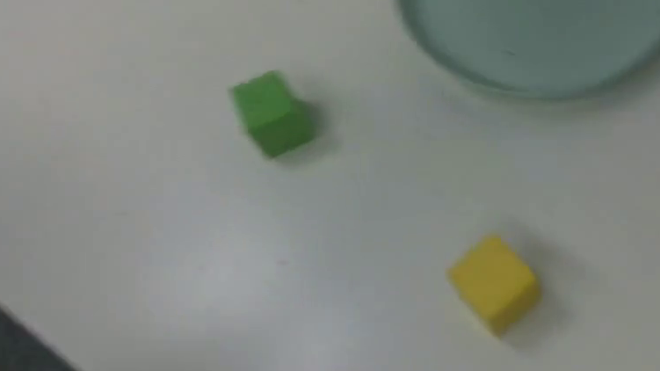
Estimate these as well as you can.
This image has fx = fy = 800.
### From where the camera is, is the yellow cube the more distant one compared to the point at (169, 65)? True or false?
false

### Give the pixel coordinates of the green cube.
(270, 113)

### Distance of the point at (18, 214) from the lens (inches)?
22.2

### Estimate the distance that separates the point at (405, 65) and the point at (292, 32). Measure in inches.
3.5

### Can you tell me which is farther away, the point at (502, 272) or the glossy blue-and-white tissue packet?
not visible

